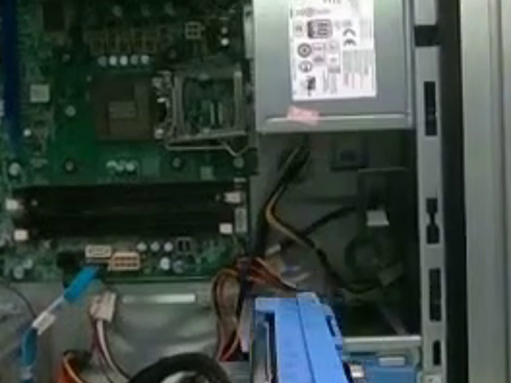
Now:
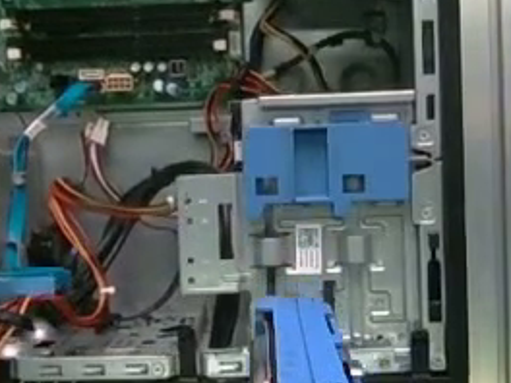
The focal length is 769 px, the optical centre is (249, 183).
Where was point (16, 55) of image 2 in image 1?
[23, 235]
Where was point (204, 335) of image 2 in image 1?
out of view
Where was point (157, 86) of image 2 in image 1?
[164, 264]
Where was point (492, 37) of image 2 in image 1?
[496, 207]
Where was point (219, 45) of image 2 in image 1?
[225, 229]
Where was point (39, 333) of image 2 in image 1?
out of view
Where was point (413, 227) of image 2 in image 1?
out of view
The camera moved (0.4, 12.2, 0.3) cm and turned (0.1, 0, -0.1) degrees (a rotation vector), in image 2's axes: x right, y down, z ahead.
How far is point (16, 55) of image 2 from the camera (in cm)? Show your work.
In image 1: (23, 235)
Lens distortion: small
Corrected for the turn = (23, 235) rotated by (-0.1, 0, 0.1) degrees = (23, 236)
Shift in y = 236 - 55 = 181 px
Pixels from centre = 236 - 183 = 53 px
Depth = (focal length × move down - pixels from centre × move ahead) / shift = (769 × 12.2 - 53 × 0.3) / 181 = (9381.8 - 15.9) / 181 = 9365.9 / 181 = 51.7 cm
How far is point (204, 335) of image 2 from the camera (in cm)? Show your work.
In image 1: out of view, so can't triangulate
Depth by eye ≈ 39.1 cm
